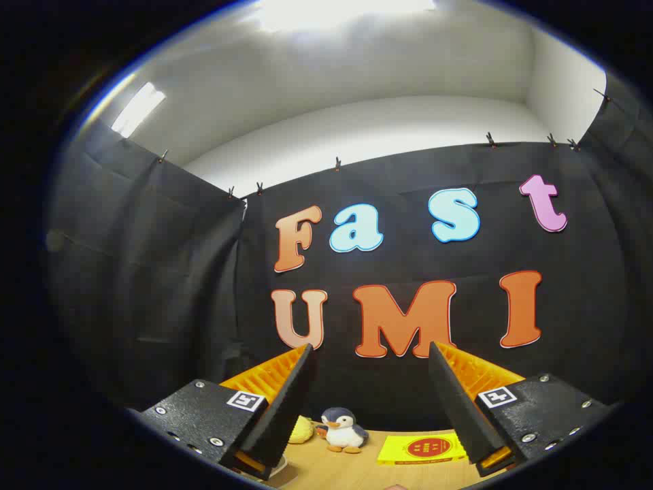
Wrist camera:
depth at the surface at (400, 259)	74 cm.
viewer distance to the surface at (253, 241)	123 cm.
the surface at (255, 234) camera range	124 cm.
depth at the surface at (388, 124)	147 cm.
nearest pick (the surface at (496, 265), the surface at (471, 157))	The surface at (496, 265).
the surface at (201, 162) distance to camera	254 cm.
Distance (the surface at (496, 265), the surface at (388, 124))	150 cm.
